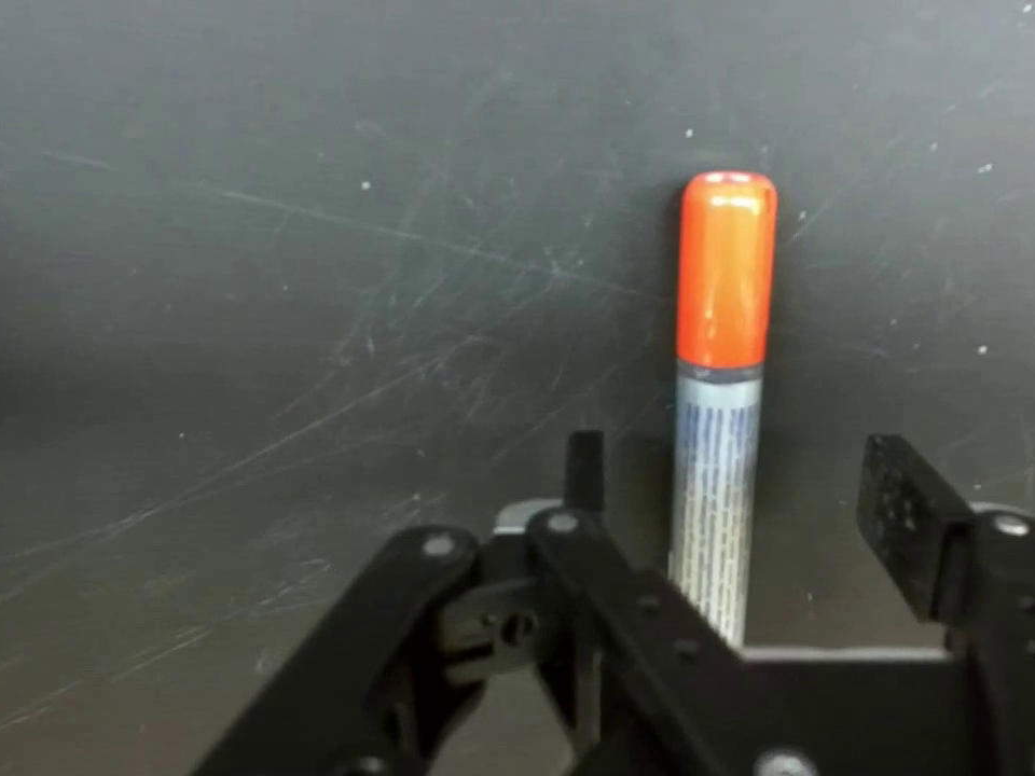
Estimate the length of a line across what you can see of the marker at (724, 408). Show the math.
Physical size ≈ 1.8 cm
Endpoints: (674, 406), (761, 410)
Size in the image = √((761 − 674)² + (410 − 406)²) = 87 px
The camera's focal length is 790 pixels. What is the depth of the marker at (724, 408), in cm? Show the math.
Distance from the camera = focal length × physical size / size in the image = 790 × 1.8 / 87 = 16.3 cm
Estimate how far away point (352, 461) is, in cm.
18.4
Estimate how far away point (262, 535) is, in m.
0.191
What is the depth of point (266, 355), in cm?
17.3
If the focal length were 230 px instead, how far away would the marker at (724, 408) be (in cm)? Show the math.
Distance from the camera = focal length × physical size / size in the image = 230 × 1.8 / 87 = 4.8 cm
